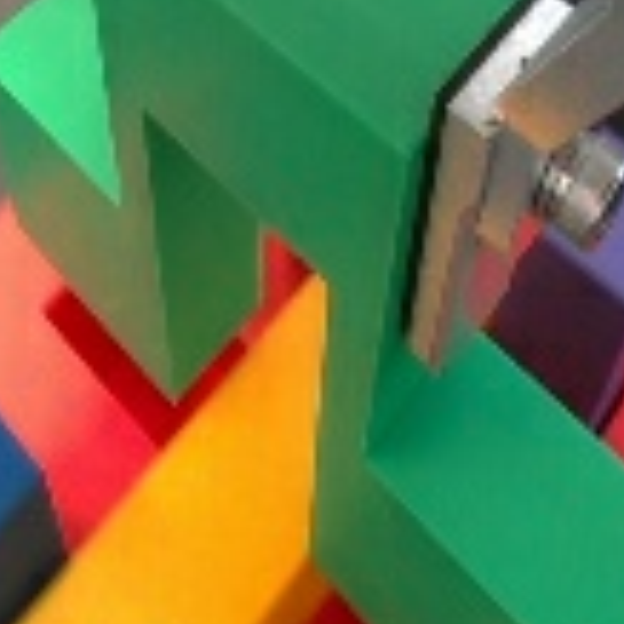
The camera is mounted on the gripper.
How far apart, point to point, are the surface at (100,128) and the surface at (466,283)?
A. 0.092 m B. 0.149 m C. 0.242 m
A. 0.092 m
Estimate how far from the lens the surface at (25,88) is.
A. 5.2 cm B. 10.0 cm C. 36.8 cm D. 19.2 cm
D. 19.2 cm
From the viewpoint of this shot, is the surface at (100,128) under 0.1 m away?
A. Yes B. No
B. No
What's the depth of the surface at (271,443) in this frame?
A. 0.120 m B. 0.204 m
B. 0.204 m
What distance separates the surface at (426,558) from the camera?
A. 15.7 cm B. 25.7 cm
A. 15.7 cm
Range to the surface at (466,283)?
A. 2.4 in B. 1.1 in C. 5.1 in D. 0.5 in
C. 5.1 in
